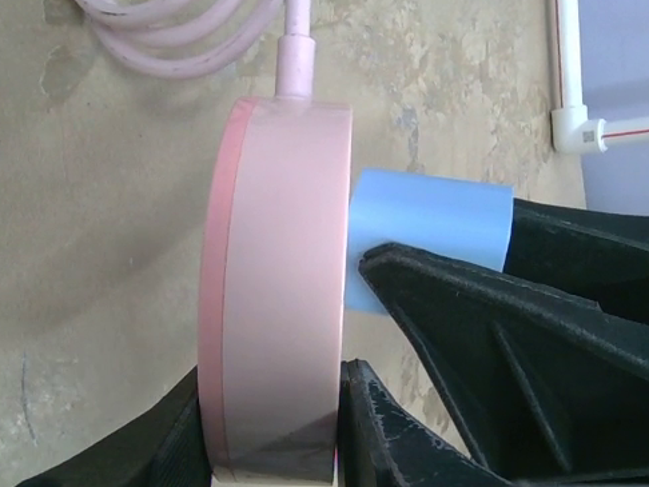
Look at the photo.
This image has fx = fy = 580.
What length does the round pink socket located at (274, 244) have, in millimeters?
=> Around 84 mm.
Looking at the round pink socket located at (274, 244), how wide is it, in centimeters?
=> Around 2.7 cm.
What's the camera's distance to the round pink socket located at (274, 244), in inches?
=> Around 4.3 in.
